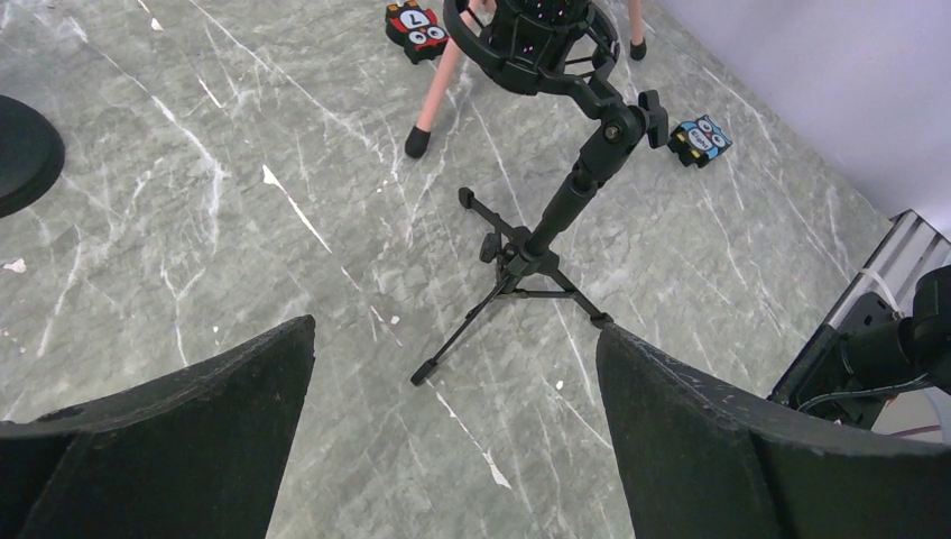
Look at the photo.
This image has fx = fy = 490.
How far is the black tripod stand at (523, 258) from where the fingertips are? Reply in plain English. I estimate 21.9 centimetres.
